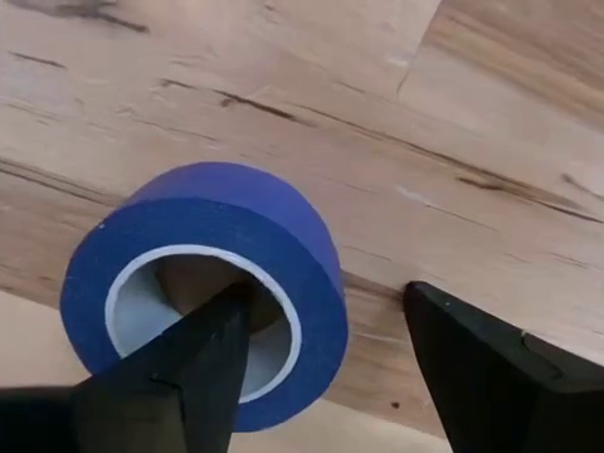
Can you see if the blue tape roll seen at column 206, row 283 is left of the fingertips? Yep.
